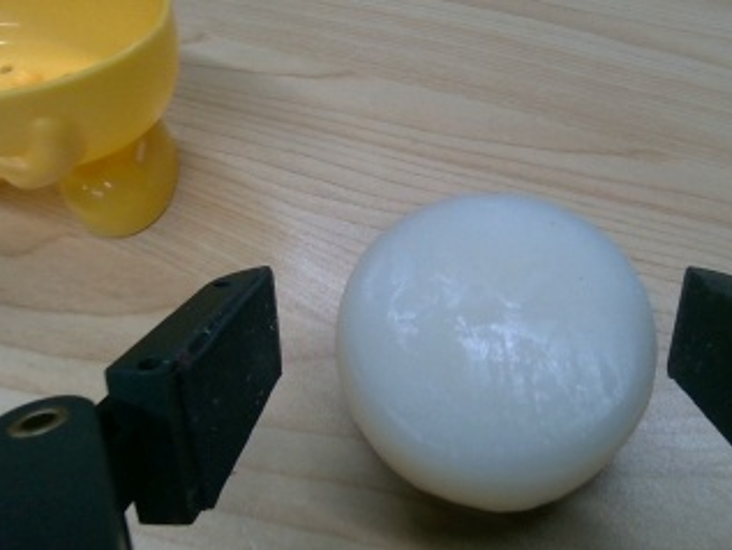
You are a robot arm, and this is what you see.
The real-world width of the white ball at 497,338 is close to 0.06 m.
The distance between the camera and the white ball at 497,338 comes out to 0.09 m.
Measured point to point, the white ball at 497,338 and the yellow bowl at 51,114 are 0.11 m apart.
